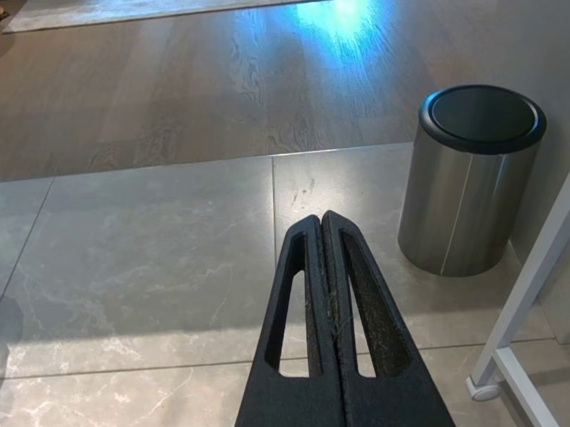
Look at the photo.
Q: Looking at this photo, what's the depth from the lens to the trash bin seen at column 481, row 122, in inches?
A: ~30.2 inches.
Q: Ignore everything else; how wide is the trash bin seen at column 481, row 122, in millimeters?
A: ~196 millimeters.
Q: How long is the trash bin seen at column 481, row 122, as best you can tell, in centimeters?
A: ~35.6 centimeters.
